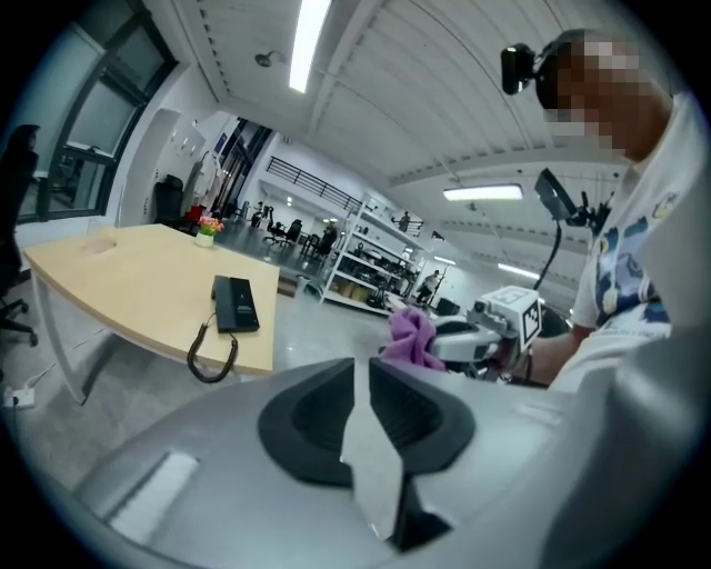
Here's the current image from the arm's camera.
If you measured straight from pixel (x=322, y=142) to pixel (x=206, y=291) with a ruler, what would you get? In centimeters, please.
roughly 321.6 cm
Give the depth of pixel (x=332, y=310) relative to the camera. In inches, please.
I'd say 112.2 in.
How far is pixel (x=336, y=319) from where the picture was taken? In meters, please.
About 2.570 m.
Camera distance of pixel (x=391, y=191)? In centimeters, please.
Depth: 326.4 cm.
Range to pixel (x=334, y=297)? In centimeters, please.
The camera is 304.5 cm from pixel (x=334, y=297).
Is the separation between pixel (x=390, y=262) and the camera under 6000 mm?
Yes.
